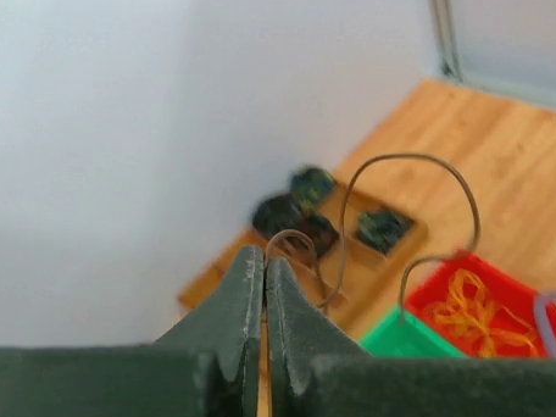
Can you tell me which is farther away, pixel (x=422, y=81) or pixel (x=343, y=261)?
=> pixel (x=422, y=81)
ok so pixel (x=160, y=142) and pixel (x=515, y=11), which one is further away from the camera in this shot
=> pixel (x=515, y=11)
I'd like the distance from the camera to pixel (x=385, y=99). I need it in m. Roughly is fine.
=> 1.07 m
